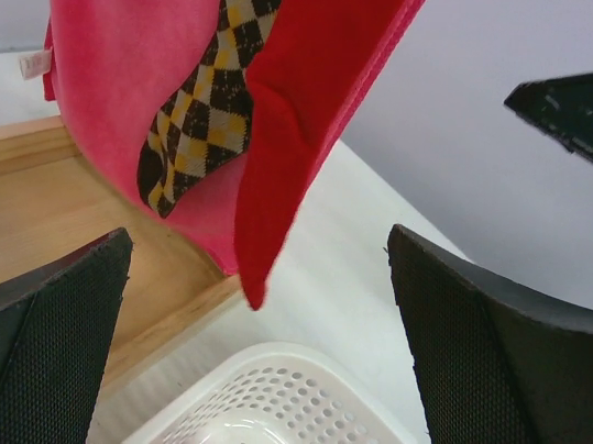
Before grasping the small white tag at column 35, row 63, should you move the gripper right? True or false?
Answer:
False.
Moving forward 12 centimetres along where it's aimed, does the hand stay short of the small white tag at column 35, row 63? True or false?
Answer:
True.
